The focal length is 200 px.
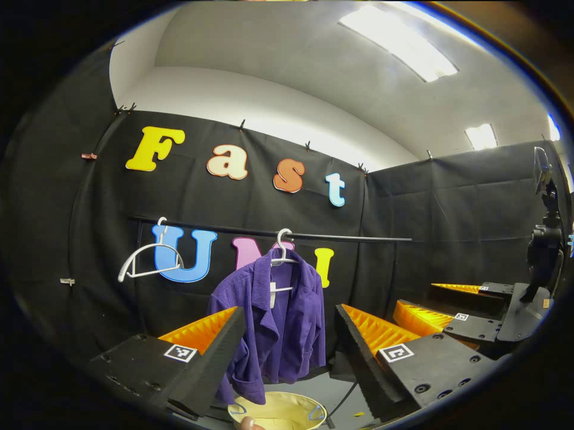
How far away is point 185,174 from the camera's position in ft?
2.93

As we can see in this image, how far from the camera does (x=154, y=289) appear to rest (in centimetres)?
69.2

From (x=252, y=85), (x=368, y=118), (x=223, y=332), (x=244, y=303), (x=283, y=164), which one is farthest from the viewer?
(x=368, y=118)

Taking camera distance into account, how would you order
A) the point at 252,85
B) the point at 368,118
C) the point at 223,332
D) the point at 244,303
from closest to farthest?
the point at 223,332 → the point at 244,303 → the point at 252,85 → the point at 368,118

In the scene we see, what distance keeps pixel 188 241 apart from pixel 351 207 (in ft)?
3.62

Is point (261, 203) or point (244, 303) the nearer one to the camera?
point (244, 303)

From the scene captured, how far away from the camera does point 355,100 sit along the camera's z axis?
1.79m

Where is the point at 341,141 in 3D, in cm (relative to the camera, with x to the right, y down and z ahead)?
(58.2, -90.4, 187.5)

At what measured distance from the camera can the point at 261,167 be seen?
1.11m

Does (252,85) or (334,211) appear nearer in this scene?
(334,211)

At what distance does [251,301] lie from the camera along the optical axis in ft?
1.35

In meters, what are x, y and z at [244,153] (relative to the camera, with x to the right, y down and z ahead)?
(-0.257, -0.418, 1.074)

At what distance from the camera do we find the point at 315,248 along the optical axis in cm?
115.7

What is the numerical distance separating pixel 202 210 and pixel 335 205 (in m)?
0.85

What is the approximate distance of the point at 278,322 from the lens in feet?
1.63

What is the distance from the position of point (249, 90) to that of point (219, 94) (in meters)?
0.34

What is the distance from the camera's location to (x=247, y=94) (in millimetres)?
1577

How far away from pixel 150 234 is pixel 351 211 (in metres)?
1.29

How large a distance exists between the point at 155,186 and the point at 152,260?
0.43 metres

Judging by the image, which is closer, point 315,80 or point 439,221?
point 439,221

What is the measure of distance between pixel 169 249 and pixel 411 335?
96.1 cm

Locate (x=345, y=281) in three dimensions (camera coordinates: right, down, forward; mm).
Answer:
(403, 524, 1206)

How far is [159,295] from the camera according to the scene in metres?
0.70
